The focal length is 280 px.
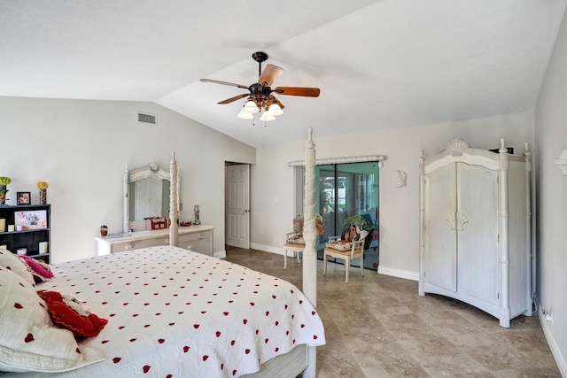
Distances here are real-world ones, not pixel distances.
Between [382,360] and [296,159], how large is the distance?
3875 millimetres

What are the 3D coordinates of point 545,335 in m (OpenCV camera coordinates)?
(2.43, 1.37, 2.61)

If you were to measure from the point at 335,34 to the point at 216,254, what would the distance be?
4.44 meters

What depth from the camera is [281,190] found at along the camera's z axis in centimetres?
584

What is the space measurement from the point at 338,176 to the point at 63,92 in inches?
166

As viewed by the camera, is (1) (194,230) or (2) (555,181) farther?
(1) (194,230)

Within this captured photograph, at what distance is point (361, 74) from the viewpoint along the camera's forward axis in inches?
119

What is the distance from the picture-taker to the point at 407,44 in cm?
244

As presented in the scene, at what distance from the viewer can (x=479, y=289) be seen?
10.0 ft

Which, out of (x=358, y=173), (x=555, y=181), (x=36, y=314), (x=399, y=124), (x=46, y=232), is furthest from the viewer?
(x=358, y=173)

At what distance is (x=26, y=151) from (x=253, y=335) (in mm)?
3746

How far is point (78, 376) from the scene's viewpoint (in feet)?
3.57

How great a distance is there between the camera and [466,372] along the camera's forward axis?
6.97 ft

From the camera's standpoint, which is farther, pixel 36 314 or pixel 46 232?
pixel 46 232

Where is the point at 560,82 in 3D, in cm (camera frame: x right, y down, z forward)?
(203, -78, 206)

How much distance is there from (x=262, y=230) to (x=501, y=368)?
4582mm

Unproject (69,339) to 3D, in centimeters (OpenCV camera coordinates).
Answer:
(-89, 62, 117)

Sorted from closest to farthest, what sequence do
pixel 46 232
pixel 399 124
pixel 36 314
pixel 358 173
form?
1. pixel 36 314
2. pixel 46 232
3. pixel 399 124
4. pixel 358 173

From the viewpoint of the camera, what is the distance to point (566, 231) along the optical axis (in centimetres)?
193

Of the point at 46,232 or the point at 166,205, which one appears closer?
the point at 46,232

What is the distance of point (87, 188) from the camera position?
3.95m

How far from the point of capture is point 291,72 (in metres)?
3.10

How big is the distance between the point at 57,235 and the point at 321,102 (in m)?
3.93
